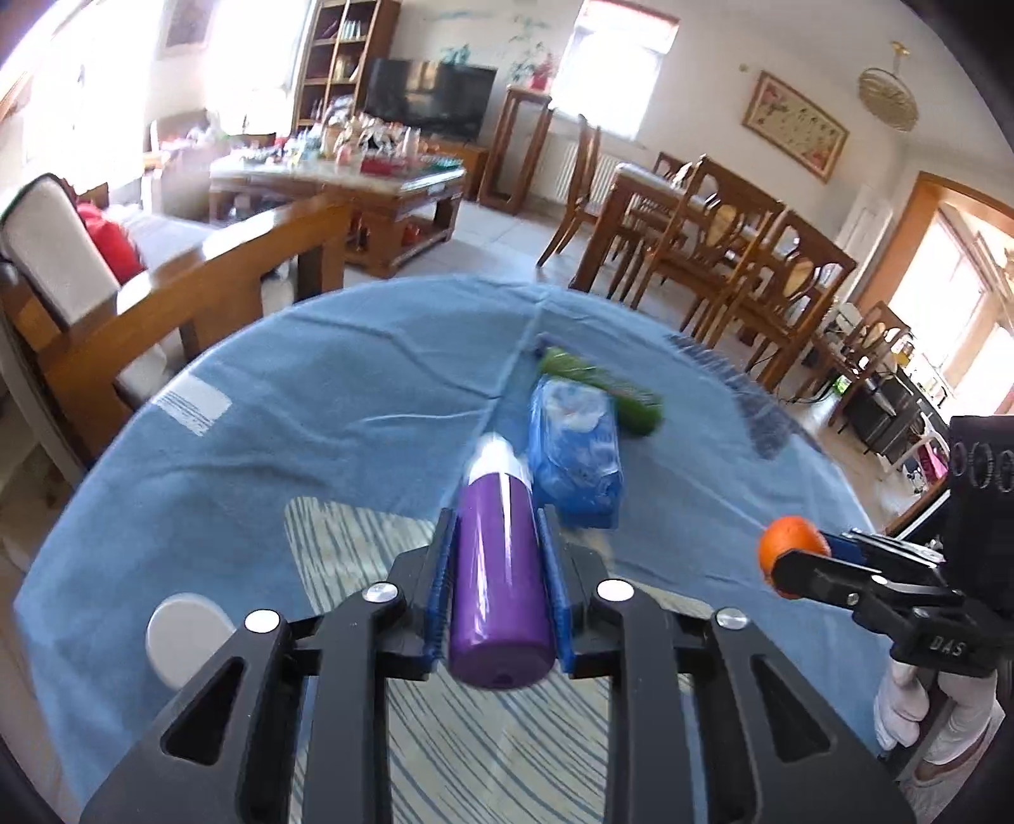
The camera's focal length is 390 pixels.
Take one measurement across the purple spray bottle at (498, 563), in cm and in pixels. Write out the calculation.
True span ≈ 2.3 cm
Edges: (453, 561), (543, 566)
Apparent span = √((543 - 453)² + (566 - 561)²) = 90 px
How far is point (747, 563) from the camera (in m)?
0.21
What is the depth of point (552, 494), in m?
0.19
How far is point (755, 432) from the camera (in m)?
0.31
